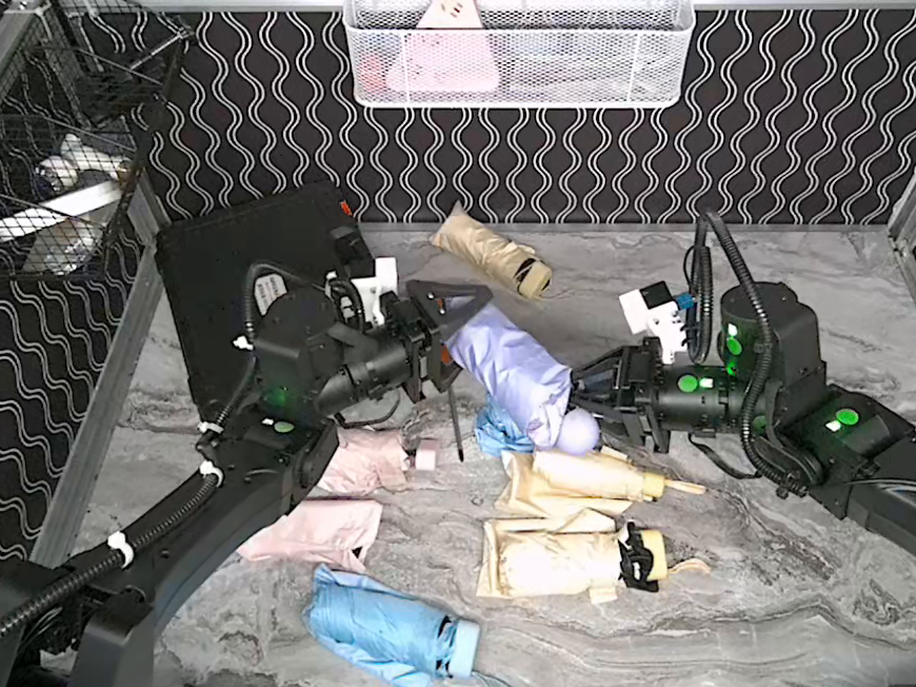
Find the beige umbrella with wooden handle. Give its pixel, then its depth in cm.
(525, 557), 85.8 cm
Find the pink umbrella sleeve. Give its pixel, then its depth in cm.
(340, 532), 87.3 cm
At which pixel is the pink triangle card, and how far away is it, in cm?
(447, 52), 88.3 cm
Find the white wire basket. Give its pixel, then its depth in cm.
(531, 32), 96.1 cm
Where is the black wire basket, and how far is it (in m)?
(36, 167), 0.856 m
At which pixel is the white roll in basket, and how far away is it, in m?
(77, 181), 0.867 m
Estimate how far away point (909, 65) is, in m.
1.055
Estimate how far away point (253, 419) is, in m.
0.649
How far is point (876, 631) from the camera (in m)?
0.852
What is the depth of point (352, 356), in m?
0.694
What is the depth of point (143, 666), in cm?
44.4
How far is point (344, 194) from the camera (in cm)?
121.0
